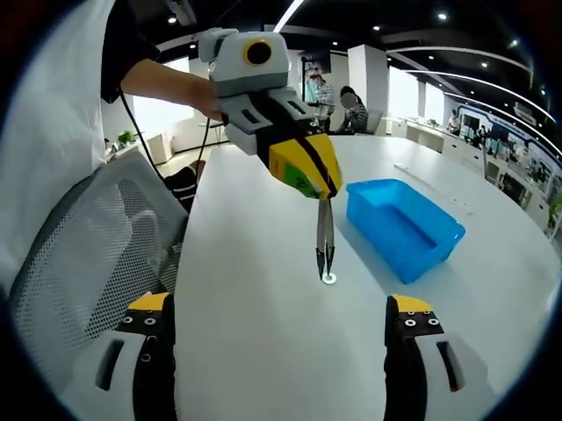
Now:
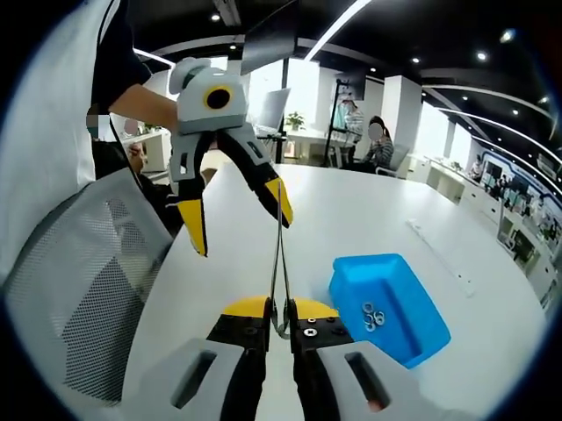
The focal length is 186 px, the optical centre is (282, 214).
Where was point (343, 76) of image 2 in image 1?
[307, 54]
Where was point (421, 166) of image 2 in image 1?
[397, 127]
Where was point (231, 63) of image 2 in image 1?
[192, 61]
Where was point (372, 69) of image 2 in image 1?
[334, 43]
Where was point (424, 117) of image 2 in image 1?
[393, 80]
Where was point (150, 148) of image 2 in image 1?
hidden
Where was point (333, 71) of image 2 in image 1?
[295, 51]
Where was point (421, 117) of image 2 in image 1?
[390, 81]
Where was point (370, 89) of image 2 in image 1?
[335, 62]
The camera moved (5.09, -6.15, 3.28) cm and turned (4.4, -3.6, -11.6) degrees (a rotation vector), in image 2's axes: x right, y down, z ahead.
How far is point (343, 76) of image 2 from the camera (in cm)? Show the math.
In image 1: (307, 54)
Lens distortion: too large to triangulate
Estimated depth ≈ 150.7 cm
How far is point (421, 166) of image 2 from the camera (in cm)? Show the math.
In image 1: (397, 127)
Lens distortion: too large to triangulate
Estimated depth ≈ 247.4 cm
